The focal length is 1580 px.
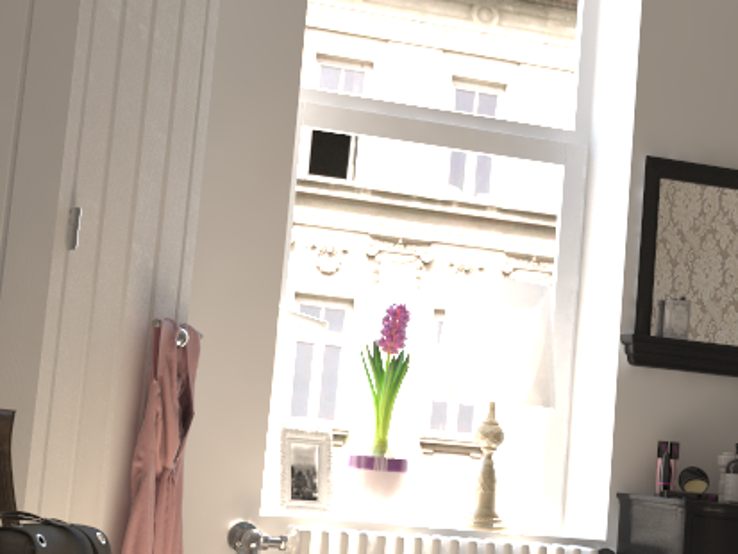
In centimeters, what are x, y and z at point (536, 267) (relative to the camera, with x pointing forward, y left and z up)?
(446, -47, 3)

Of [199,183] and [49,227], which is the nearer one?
[49,227]

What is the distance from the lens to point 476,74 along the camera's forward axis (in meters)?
4.48

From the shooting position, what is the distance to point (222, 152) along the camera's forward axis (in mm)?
3928

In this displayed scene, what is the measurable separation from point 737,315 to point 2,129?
218 cm

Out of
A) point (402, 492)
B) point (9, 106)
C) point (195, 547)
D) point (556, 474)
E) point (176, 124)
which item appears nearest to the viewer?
point (9, 106)

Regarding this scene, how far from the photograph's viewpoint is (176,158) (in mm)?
3513

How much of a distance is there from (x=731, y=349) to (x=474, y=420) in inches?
28.5

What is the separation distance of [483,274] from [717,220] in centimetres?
66

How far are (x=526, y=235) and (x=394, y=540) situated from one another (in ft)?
3.46

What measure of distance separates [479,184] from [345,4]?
0.63 meters

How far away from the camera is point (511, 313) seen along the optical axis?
4.09 m

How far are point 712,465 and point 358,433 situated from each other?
967 millimetres

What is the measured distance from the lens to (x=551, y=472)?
442cm

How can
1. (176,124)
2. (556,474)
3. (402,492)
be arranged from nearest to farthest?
(176,124) < (402,492) < (556,474)

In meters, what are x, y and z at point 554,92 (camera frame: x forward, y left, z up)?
(4.56, -0.54, 0.54)

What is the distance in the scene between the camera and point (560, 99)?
456 centimetres

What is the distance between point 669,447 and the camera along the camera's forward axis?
4.27 m

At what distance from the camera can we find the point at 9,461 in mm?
2892

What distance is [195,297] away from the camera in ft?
12.7

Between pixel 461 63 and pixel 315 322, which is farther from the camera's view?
pixel 461 63

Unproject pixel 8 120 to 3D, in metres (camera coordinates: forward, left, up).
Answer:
(3.12, 0.72, 0.31)

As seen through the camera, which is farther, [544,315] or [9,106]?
[544,315]
